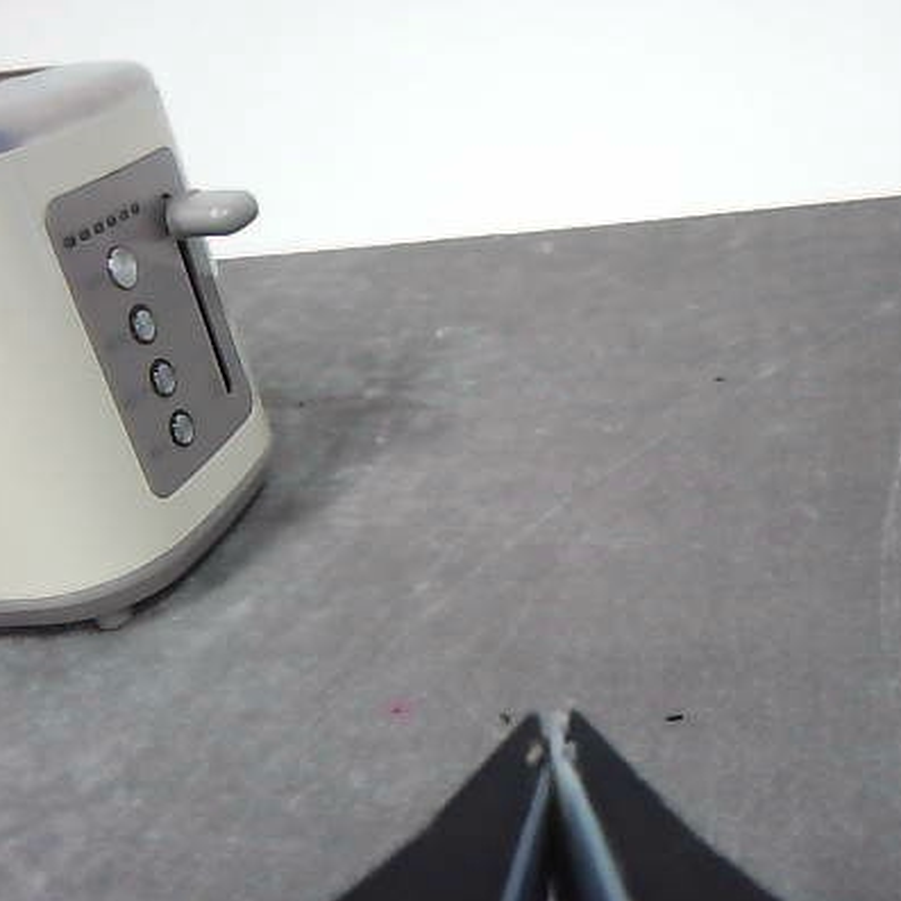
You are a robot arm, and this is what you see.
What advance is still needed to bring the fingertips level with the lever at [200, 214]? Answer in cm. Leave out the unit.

28.4

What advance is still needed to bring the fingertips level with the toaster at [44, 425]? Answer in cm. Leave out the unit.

22.7

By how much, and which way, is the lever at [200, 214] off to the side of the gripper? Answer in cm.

12.7 left

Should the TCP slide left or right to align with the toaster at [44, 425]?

left

